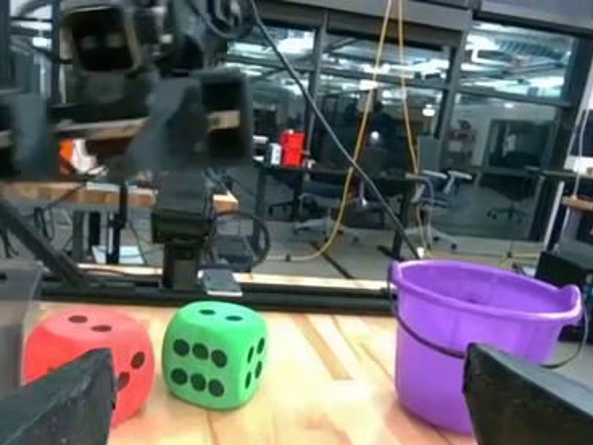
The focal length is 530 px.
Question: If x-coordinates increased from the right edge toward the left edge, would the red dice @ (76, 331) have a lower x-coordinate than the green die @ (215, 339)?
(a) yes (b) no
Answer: (b)

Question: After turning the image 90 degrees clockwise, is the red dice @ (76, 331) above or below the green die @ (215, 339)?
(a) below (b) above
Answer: (b)

